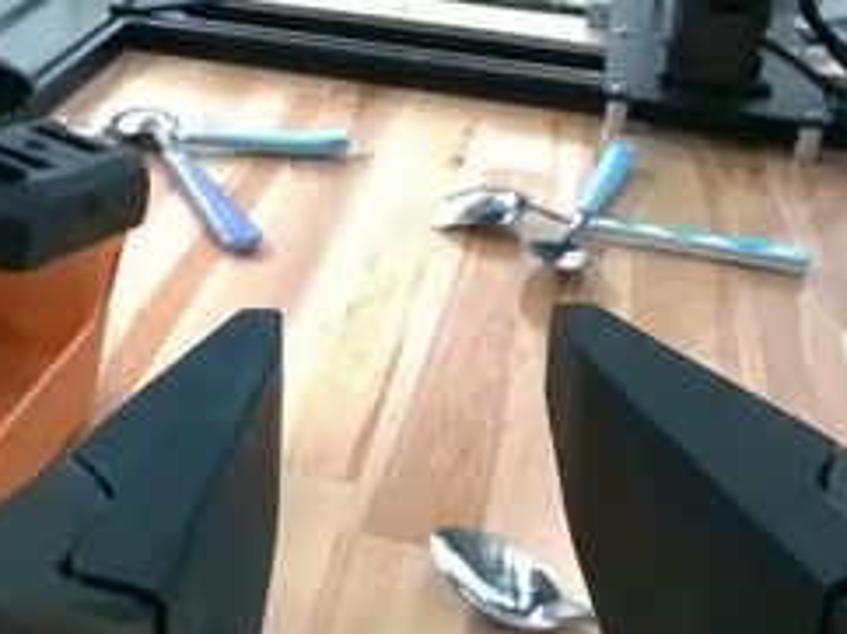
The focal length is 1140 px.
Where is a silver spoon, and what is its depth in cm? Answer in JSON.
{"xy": [502, 579], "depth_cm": 33.3}
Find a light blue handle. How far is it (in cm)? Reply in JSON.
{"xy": [617, 159], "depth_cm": 60.7}
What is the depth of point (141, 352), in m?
0.44
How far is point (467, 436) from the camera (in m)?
0.41
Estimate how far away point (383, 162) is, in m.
0.61
